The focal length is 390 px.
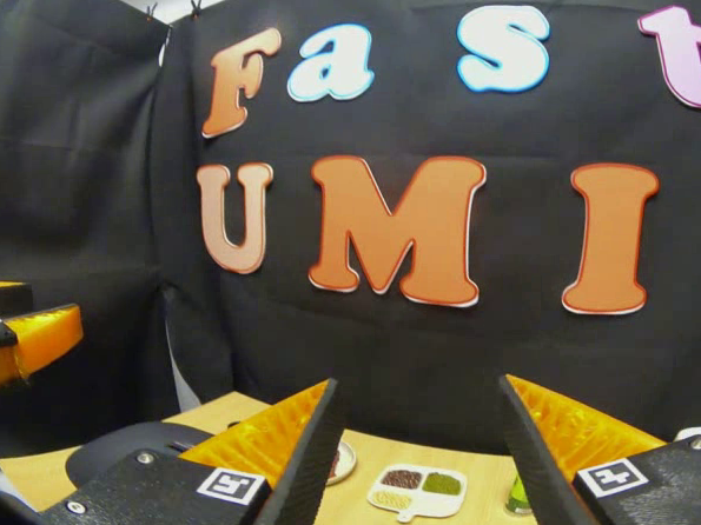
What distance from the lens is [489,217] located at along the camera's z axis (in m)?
0.633

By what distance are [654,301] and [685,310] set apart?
7.3cm

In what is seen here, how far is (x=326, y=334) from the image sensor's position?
2.739ft

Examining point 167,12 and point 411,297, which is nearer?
point 411,297

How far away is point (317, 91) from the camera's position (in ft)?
2.333

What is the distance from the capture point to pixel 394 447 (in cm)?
71.3

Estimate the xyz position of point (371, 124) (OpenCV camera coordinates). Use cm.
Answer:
(3.6, -30.8, 69.5)

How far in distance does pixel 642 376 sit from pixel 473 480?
396mm

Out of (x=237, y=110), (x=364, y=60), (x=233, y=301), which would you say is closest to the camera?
(x=364, y=60)

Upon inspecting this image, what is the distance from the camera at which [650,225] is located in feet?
1.632

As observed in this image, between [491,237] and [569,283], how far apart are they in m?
0.174

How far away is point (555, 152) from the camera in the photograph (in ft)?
1.828

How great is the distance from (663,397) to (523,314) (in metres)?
0.383

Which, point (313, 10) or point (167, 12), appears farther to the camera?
point (167, 12)

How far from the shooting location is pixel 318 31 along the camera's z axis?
696 mm

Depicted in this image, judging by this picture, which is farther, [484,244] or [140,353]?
[140,353]

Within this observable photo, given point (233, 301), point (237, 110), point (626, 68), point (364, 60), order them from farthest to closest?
1. point (233, 301)
2. point (237, 110)
3. point (364, 60)
4. point (626, 68)

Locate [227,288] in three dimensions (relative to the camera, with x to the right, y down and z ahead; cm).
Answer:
(-32.5, 8.6, 95.8)

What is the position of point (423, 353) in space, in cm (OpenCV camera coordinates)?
(14.2, 21.4, 73.6)

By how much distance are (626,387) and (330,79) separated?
0.938 metres

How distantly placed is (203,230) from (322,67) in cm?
55.8

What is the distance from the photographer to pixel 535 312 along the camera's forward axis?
62.4cm

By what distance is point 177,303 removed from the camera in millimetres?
1046
